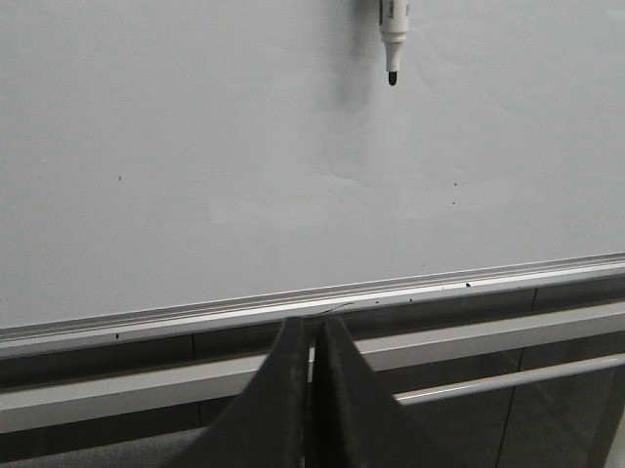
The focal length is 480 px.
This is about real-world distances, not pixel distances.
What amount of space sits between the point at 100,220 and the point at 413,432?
0.789 ft

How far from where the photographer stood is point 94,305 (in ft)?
0.94

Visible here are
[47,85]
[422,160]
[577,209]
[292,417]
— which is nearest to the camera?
[292,417]

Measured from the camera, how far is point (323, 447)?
81mm

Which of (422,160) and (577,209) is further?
(577,209)

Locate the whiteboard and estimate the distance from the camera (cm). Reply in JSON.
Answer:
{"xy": [195, 146], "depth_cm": 26.4}

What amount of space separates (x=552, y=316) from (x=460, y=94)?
202 mm

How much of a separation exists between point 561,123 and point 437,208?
9.6cm

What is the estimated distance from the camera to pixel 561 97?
12.05 inches

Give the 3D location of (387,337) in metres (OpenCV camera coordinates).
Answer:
(0.054, 0.091, 0.354)

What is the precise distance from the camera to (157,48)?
0.24 meters

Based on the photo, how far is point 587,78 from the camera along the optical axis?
12.03 inches

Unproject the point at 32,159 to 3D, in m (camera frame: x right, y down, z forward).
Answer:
(-0.143, -0.028, 0.248)

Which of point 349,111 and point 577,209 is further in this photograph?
point 577,209

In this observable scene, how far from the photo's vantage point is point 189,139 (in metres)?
0.26

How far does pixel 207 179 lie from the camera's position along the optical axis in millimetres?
273

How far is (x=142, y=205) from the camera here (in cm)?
27.0

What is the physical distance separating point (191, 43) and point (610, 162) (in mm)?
286
